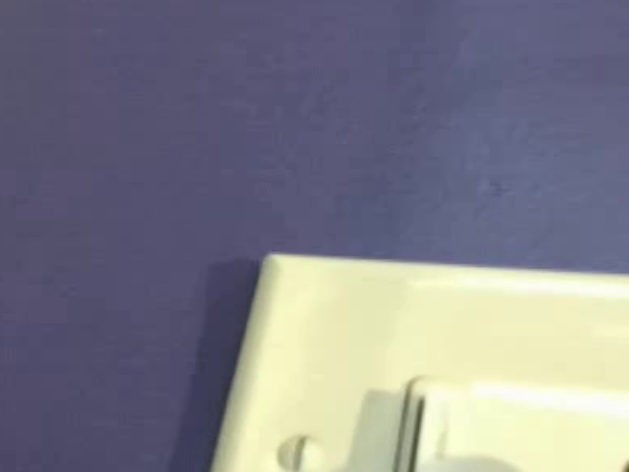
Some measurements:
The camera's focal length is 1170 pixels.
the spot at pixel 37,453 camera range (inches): 7.6
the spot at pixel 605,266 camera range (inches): 8.4
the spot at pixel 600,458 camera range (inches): 7.2
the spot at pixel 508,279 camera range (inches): 8.0
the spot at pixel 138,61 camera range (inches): 9.8
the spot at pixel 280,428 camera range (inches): 7.5
